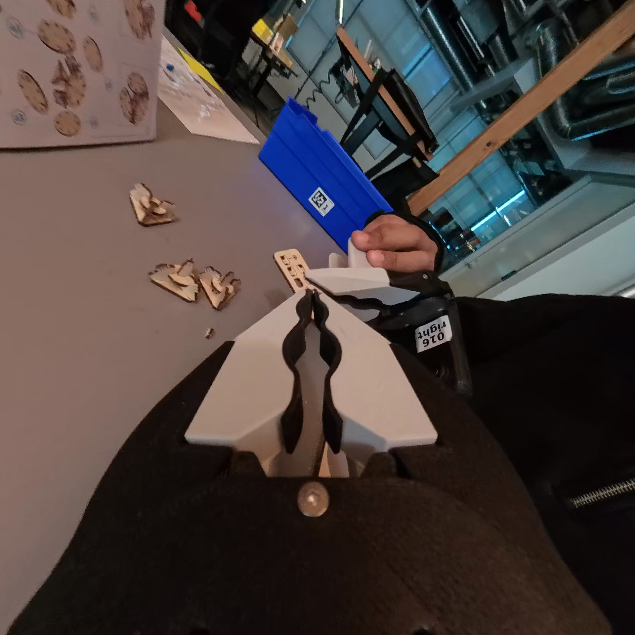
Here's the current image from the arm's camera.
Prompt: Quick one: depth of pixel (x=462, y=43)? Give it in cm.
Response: Its depth is about 412 cm.

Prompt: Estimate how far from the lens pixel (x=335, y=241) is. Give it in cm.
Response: The depth is 51 cm.

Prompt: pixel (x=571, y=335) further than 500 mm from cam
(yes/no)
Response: No

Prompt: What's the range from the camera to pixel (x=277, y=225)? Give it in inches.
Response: Pixel (x=277, y=225) sits about 14 in away.

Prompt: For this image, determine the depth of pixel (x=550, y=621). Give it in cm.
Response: Around 4 cm.

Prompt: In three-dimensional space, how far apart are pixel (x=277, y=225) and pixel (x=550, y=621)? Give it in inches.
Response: Somewhere around 15 in.

